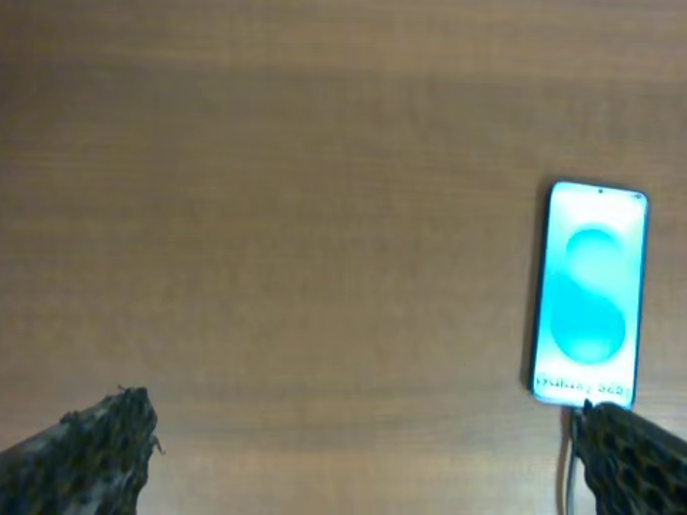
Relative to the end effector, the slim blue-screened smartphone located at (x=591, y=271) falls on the right.
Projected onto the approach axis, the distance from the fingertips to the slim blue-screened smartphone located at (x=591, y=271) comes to 0.231m.
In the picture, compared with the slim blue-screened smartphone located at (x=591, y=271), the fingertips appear lower.
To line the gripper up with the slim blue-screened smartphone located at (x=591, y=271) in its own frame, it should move 0.160m right and 0.086m down.
